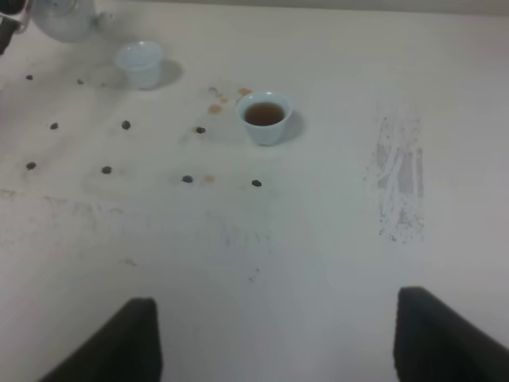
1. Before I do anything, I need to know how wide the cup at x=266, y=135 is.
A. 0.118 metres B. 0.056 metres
B. 0.056 metres
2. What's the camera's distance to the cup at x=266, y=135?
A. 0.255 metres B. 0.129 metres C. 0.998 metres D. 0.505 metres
D. 0.505 metres
